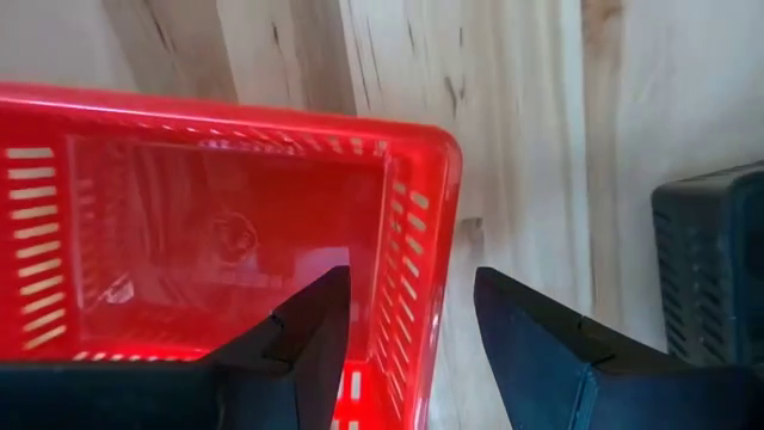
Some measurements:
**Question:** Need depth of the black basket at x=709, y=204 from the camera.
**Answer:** 13.1 cm

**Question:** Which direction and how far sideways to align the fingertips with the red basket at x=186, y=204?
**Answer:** 8.9 cm left

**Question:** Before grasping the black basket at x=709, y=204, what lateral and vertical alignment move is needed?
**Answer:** 10.2 cm right / 1.5 cm up

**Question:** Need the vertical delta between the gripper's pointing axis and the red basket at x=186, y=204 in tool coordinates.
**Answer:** 0.8 cm up

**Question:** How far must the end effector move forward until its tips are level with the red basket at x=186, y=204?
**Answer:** 4.8 cm

